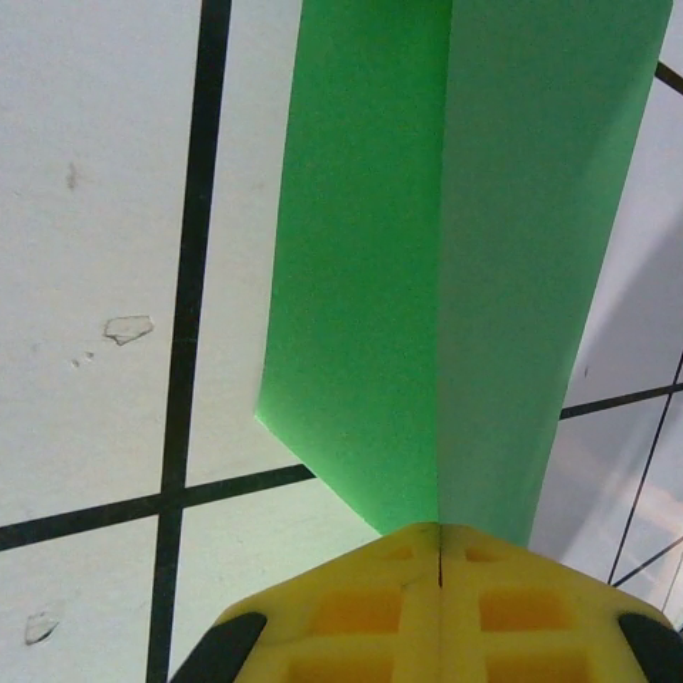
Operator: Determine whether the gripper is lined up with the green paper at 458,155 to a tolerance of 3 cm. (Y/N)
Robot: N
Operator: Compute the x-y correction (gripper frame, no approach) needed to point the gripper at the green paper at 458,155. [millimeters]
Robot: Right: 5 mm / up: 57 mm
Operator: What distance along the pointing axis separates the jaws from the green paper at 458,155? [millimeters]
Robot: Approx. 41 mm
